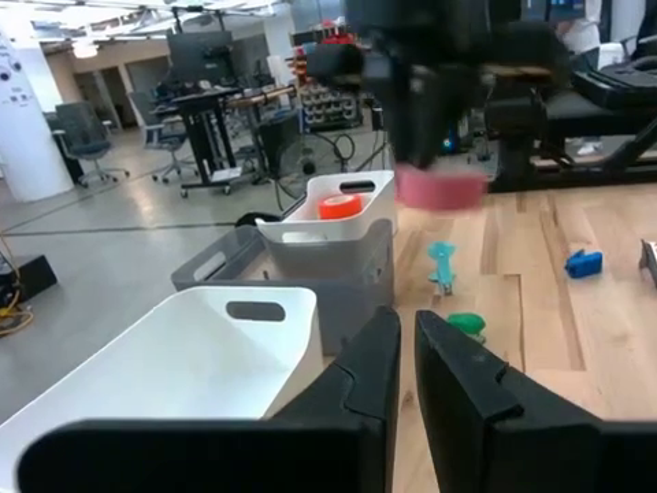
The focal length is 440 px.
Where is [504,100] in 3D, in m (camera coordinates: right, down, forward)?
(0.274, -0.227, 0.670)

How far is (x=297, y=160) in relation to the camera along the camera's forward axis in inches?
146.47

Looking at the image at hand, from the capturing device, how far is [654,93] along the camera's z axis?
630mm

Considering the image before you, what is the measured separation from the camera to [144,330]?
0.395 m

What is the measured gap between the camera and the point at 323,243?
52.2cm

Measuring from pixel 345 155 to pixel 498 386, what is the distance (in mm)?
3681

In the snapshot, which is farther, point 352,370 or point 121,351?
point 121,351

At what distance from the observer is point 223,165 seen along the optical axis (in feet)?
12.905

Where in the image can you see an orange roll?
[340,206]

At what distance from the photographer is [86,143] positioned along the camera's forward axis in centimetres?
444.9

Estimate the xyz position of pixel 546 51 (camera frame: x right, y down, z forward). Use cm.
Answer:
(13.8, -12.4, 26.9)

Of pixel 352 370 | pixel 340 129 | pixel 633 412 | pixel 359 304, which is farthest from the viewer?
pixel 340 129

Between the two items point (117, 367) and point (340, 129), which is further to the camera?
point (340, 129)

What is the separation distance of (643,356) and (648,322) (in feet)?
0.157

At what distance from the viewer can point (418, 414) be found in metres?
0.317

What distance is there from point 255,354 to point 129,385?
0.117 metres

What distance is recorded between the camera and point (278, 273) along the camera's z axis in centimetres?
55.8

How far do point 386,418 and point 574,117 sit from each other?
75.6 cm
